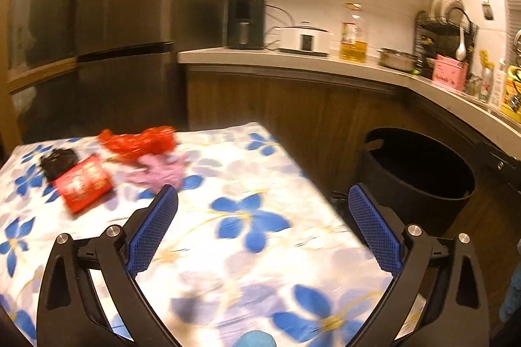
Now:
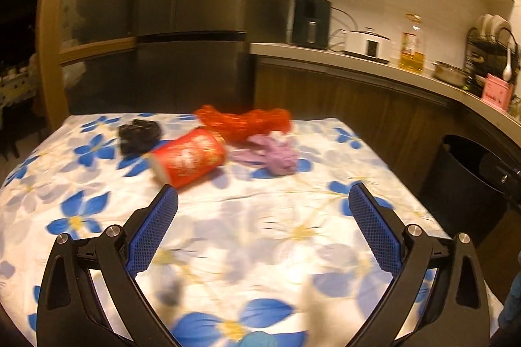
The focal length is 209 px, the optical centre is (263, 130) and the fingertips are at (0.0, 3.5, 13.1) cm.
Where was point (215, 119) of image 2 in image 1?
[113, 143]
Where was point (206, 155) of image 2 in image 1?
[93, 180]
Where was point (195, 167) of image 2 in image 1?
[84, 192]
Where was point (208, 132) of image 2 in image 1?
[97, 158]
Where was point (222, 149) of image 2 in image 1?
[106, 174]
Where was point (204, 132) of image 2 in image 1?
[94, 159]
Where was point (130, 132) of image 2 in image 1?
[48, 162]
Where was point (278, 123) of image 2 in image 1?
[164, 141]
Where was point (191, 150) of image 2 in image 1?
[80, 176]
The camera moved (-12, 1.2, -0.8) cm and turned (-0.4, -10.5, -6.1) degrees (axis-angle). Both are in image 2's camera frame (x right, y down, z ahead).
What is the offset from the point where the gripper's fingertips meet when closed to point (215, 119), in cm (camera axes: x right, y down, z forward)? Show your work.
Same point in image 1: (113, 143)
Lens distortion: too large to triangulate
Depth ≈ 33.3 cm
Right of the camera = (x − centre x) × depth ÷ focal length = (215 − 263) × 33.3 ÷ 209 = -7.6 cm
Down from the camera = (y − centre y) × depth ÷ focal length = (119 − 130) × 33.3 ÷ 209 = -1.8 cm
Offset = (right, down, depth) − fingertips = (-7.6, -1.8, 33.3) − (0.0, 3.5, 13.1) = (-7.6, -5.3, 20.2) cm
Between the fingers? no
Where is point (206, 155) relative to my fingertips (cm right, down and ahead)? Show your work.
Same point in image 1: (93, 180)
Lens distortion: too large to triangulate
Depth ≈ 24.7 cm
Right of the camera ≈ -6.9 cm
Down from the camera ≈ 3.1 cm
Offset = (right, down, depth) − fingertips = (-6.9, 3.1, 24.7) − (0.0, 3.5, 13.1) = (-6.9, -0.4, 11.6) cm
Between the fingers? no
